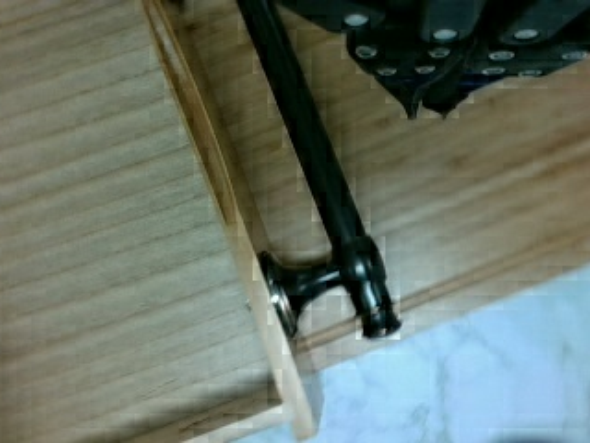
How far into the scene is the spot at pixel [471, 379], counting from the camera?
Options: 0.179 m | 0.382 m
0.382 m

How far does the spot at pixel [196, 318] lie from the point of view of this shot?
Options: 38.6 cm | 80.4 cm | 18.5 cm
38.6 cm

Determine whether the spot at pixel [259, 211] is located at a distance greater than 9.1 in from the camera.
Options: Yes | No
Yes

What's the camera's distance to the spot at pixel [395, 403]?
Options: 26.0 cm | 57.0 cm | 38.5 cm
38.5 cm

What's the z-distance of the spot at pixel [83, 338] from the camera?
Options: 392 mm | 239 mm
392 mm

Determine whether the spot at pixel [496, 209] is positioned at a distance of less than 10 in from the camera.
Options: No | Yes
No

